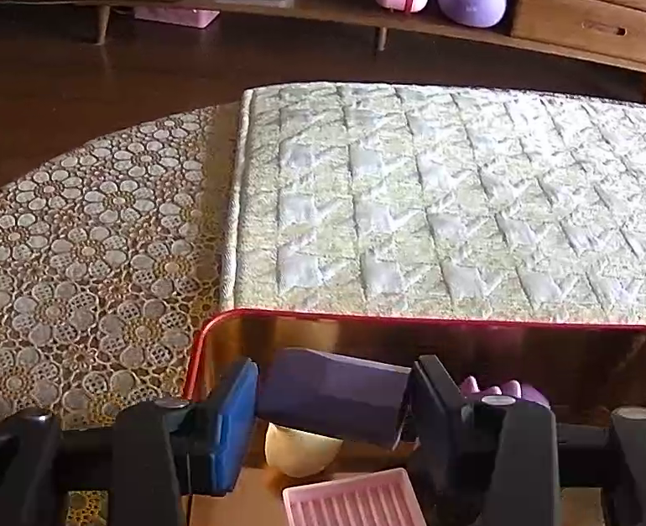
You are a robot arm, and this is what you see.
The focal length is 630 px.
Prompt: Check whether the dark purple block seen at <333, 393> lies at a greater depth than the point at <523, 42>.
Response: no

Prompt: Find a pink ridged tray. Give the pixel, then the depth in metres.
Response: <358, 511>, 0.191m

Prompt: the depth at the point at <280, 226> in metres?
Response: 0.342m

Prompt: How far back from the lens is the cream gourd-shaped toy seen at <301, 450> in metres?
Response: 0.212m

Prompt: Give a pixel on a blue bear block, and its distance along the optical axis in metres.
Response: The camera can't see the blue bear block from here.

